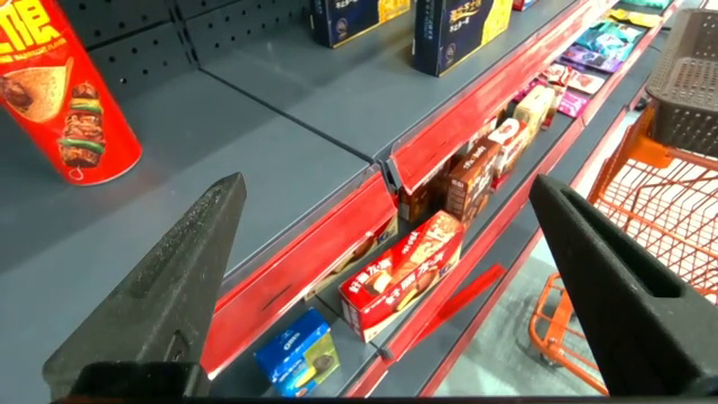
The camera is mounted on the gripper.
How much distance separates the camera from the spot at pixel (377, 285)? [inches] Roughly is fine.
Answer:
about 22 in
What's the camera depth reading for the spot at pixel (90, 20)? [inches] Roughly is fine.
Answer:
about 14 in
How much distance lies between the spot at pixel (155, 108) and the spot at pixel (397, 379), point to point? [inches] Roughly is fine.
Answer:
about 31 in
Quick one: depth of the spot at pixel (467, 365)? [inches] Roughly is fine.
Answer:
about 39 in
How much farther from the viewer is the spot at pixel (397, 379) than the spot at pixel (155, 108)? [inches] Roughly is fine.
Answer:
about 21 in
